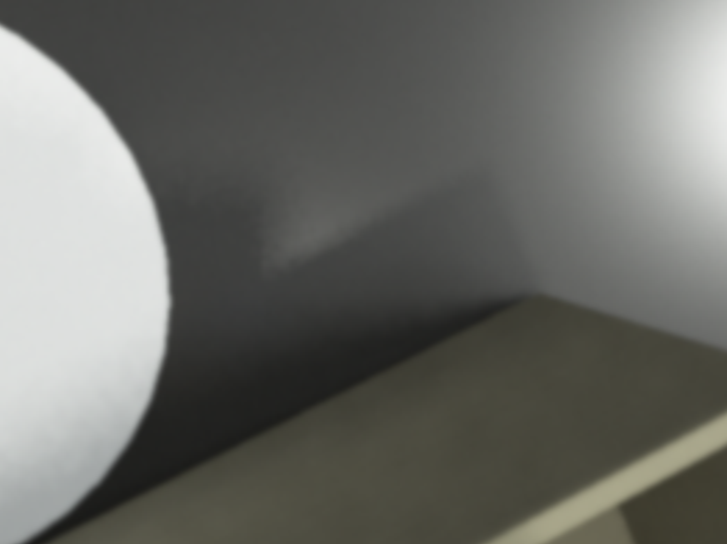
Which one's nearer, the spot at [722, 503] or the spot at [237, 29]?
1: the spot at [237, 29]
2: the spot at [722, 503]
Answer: 2
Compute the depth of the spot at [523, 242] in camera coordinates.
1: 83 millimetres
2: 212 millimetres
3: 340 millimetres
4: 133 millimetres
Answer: 2
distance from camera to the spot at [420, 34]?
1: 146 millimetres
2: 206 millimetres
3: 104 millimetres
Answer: 2
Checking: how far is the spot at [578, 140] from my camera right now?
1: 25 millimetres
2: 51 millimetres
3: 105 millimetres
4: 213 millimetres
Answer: 4
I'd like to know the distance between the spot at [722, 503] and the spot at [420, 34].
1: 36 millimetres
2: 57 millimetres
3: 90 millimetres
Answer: 3
